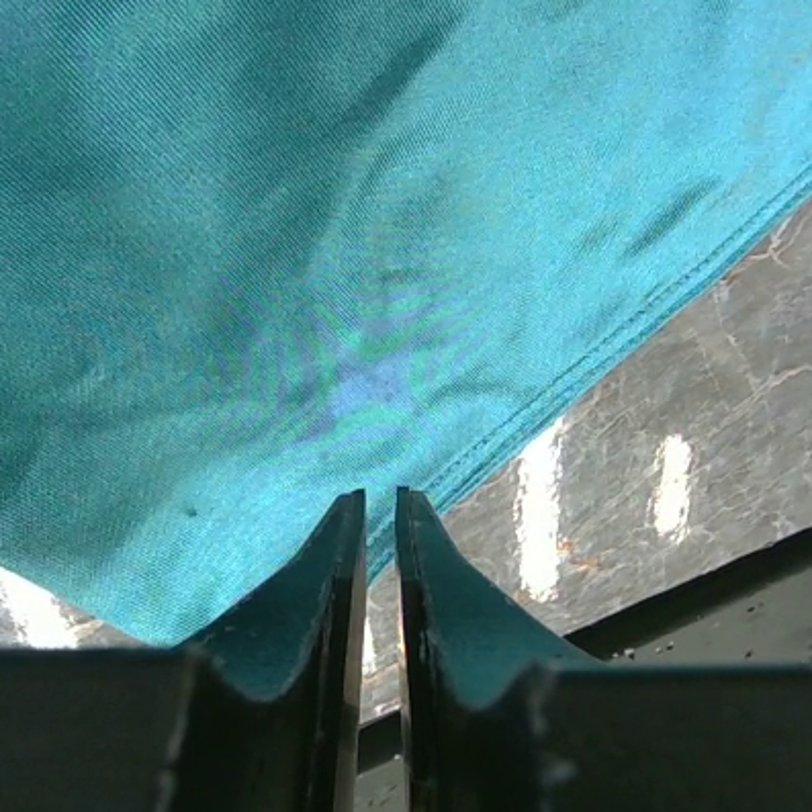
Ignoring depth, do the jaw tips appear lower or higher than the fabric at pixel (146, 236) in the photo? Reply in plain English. In the photo, the jaw tips appear lower than the fabric at pixel (146, 236).
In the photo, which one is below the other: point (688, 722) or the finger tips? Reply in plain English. In the photo, point (688, 722) is below the finger tips.
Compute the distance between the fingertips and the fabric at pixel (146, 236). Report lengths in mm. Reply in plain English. 64 mm from the fingertips.
